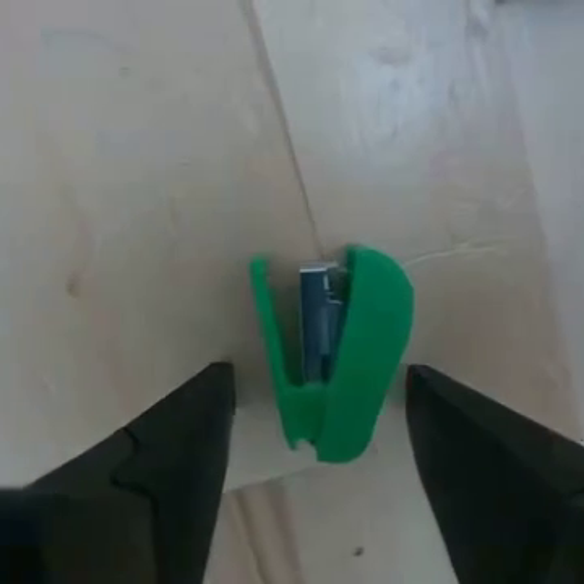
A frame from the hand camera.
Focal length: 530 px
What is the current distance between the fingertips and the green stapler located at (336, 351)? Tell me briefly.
Something like 1.9cm.

